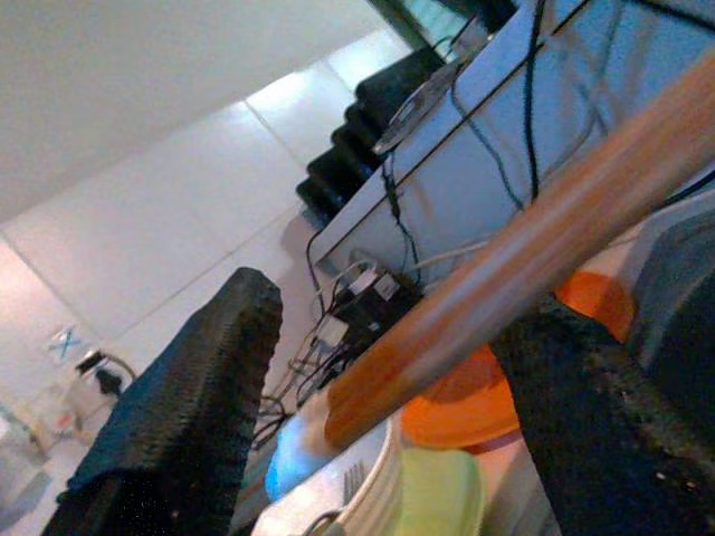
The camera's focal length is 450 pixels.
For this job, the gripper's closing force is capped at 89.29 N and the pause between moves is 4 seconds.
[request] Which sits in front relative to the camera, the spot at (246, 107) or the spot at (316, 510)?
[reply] The spot at (316, 510).
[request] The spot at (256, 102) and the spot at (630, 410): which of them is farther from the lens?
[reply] The spot at (256, 102).
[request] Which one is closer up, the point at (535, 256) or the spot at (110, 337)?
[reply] The point at (535, 256).
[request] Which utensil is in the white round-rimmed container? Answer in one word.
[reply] Fork
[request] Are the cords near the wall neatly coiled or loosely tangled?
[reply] They are loosely tangled.
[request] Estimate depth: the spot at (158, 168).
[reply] 87.9 cm.
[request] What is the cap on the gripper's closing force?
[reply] 89.29 N
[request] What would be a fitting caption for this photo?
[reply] A tilted gripper view of a wooden rod in front of colorful dishware, with a pale tiled wall behind.
